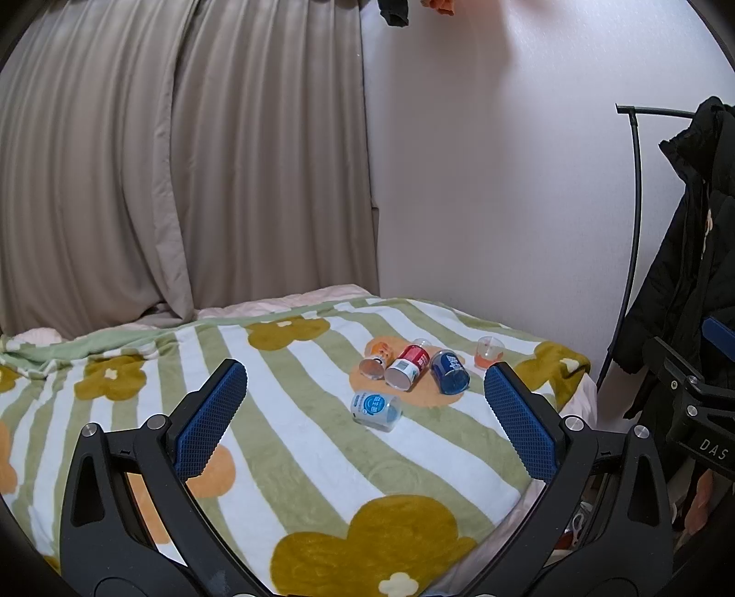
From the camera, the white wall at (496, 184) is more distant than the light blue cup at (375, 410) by 42.1 cm.
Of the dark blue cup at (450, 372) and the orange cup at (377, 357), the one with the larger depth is the orange cup.
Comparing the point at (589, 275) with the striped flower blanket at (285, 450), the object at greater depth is the point at (589, 275).
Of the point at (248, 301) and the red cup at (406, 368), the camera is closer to the red cup at (406, 368).
